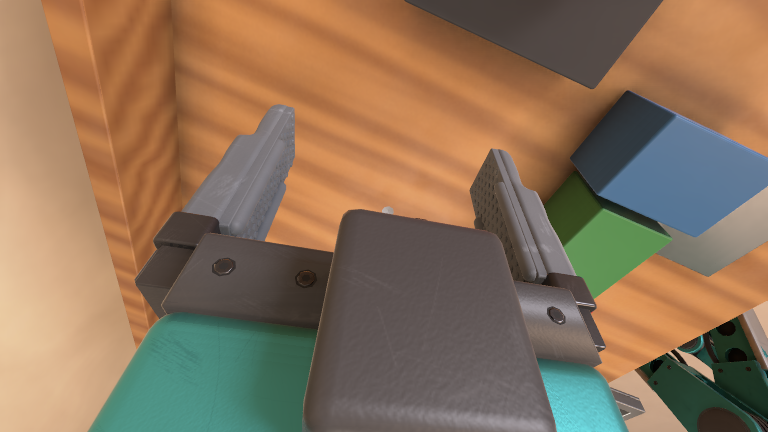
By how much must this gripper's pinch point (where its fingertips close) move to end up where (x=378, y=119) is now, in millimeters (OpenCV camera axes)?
(-8, -60, 137)

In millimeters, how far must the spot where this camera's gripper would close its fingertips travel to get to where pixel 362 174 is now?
176

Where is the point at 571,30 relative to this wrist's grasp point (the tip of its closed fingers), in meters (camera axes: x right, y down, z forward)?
(0.112, -0.082, 0.034)

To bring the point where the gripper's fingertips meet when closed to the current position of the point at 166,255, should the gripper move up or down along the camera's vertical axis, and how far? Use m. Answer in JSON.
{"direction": "down", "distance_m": 0.042}

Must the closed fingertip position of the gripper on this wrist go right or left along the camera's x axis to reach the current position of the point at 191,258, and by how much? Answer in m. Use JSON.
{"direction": "left", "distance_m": 0.045}

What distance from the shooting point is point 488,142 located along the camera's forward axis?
0.287 metres

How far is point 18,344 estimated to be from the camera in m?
0.668

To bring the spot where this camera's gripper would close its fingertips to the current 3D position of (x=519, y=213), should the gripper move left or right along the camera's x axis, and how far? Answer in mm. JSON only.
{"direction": "right", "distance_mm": 49}

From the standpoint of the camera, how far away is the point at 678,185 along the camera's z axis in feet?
0.712

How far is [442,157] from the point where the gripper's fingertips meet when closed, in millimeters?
160

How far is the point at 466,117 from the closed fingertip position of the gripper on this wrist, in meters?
0.153

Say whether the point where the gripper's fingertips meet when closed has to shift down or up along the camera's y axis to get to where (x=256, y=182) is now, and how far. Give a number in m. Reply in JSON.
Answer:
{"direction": "down", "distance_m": 0.021}

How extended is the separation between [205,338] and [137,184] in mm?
335

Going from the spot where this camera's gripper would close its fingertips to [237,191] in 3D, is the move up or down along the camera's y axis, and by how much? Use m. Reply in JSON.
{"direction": "down", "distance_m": 0.024}

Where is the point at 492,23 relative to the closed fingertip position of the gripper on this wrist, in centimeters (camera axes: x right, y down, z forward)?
(6.5, -8.9, 3.8)

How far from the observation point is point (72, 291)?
0.754 metres

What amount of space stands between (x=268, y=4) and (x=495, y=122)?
216 mm

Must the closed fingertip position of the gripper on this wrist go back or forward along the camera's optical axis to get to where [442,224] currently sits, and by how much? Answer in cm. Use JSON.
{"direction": "back", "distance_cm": 9.7}

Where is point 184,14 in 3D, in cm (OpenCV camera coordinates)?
(-17.3, -17.4, 26.6)

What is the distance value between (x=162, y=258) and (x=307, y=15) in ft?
0.811
